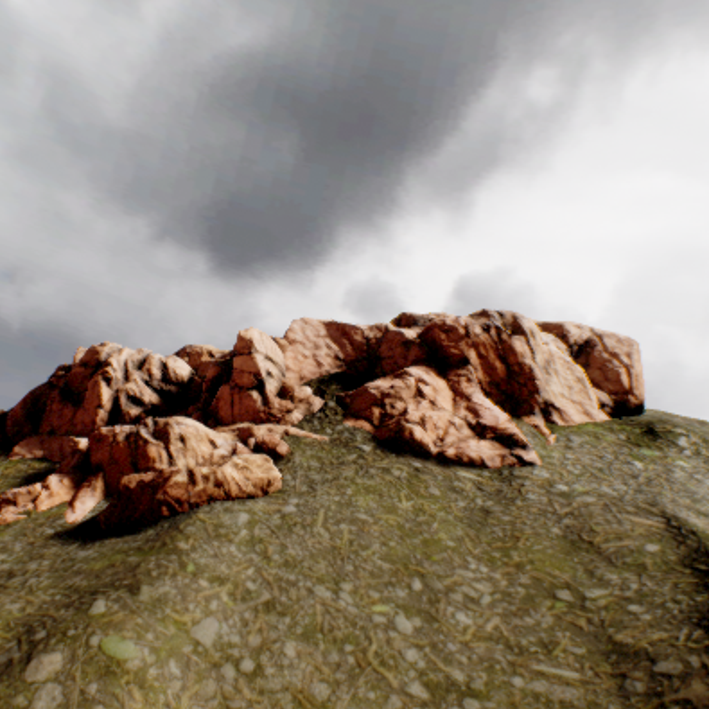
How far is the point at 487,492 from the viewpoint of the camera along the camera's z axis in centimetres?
4086

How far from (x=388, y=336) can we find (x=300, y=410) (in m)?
13.1

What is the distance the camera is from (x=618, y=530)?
35334 millimetres

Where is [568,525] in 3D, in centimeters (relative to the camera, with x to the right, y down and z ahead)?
(1283, 1061, 3668)

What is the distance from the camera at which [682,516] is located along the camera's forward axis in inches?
1500

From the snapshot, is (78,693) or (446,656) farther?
(446,656)

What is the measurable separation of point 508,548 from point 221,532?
53.6 feet

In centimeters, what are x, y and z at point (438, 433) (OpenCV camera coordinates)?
(640, 644, 4634)

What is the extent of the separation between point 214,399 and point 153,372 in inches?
346

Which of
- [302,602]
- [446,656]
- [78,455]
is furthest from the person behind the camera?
[78,455]

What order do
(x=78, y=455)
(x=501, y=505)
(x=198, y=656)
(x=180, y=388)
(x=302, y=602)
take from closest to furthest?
1. (x=198, y=656)
2. (x=302, y=602)
3. (x=501, y=505)
4. (x=78, y=455)
5. (x=180, y=388)

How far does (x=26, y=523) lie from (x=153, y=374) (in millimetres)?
22061

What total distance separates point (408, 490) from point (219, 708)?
2117cm

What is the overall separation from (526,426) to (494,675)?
31.0m

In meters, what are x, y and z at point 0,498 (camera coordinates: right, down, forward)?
(-25.92, 10.63, 38.81)

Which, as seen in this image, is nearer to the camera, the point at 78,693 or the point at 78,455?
the point at 78,693

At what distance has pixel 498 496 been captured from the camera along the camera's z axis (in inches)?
1592

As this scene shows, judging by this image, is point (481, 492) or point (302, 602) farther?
point (481, 492)

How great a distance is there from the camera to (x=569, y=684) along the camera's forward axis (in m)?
23.1

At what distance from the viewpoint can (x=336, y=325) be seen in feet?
199

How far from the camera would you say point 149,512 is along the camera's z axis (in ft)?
105

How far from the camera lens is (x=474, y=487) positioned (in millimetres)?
41276

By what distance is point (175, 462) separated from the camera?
4102 cm
